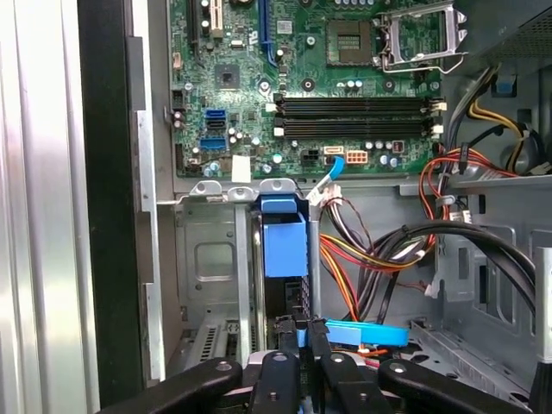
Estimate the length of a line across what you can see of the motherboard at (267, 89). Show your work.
Real size ≈ 23.9 cm
Opposite edges: (172, 89), (439, 89)
Size in pixels = 439 - 172 = 267 px
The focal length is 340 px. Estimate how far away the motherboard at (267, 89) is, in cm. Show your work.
Distance from the camera = focal length * real size / size in pixels = 340 * 23.9 / 267 = 30.4 cm
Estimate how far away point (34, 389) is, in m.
0.310
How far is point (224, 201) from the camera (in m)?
0.176
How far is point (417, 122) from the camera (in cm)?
30.6
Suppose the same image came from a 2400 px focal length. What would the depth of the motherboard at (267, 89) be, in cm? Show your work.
Distance from the camera = focal length * real size / size in pixels = 2400 * 23.9 / 267 = 214.8 cm
